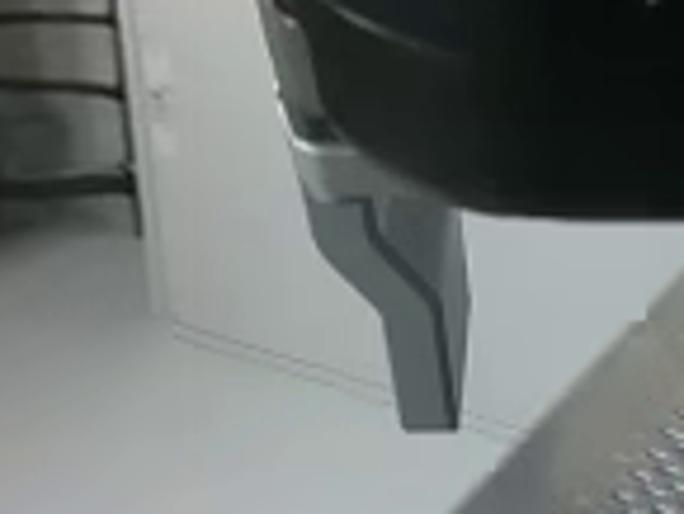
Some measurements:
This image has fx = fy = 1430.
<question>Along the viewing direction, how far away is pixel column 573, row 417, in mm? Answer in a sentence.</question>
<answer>Pixel column 573, row 417 is at a depth of 695 mm.</answer>
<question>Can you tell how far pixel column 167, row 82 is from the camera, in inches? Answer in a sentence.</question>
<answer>In camera coordinates, pixel column 167, row 82 has a depth of 76 in.</answer>
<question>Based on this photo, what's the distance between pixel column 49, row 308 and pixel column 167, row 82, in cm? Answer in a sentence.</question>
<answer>A string stretched from pixel column 49, row 308 to pixel column 167, row 82 would measure 45 cm.</answer>
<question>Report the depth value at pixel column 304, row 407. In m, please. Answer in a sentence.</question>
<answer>Pixel column 304, row 407 is at a depth of 1.93 m.</answer>
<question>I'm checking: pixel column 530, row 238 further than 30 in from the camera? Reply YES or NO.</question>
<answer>YES.</answer>
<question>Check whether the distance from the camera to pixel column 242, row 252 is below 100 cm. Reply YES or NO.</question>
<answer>NO.</answer>
